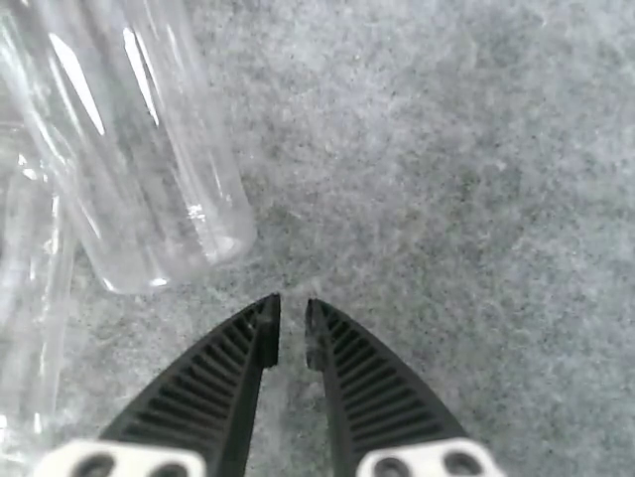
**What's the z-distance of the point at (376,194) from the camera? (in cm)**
Approximately 14.5 cm

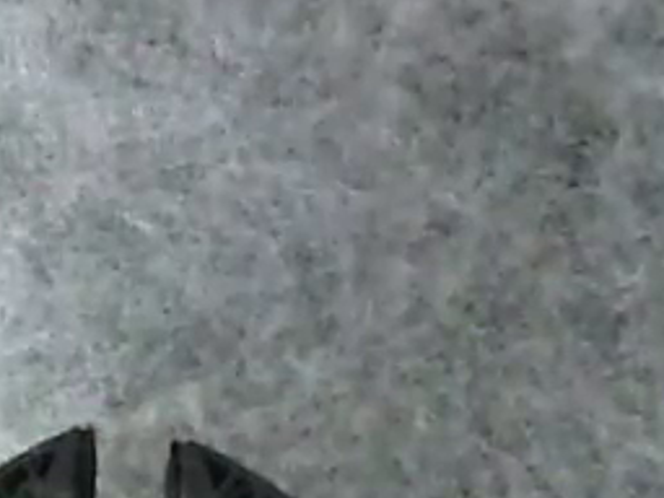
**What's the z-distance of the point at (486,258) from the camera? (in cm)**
Approximately 14.7 cm

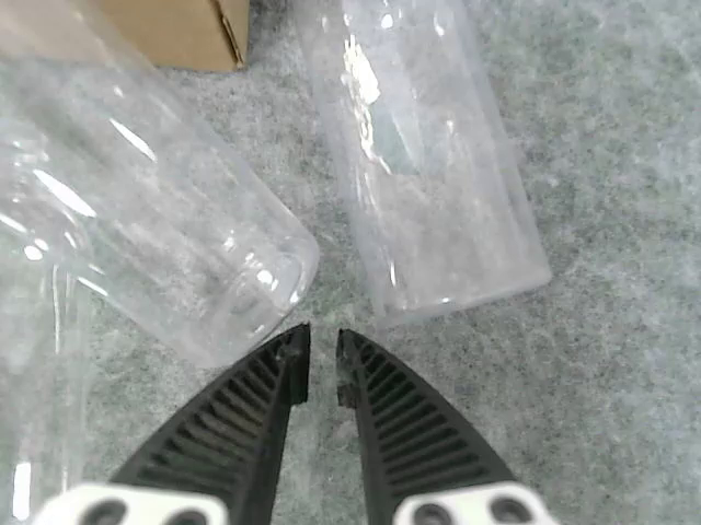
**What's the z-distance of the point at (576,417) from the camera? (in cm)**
Approximately 17.5 cm

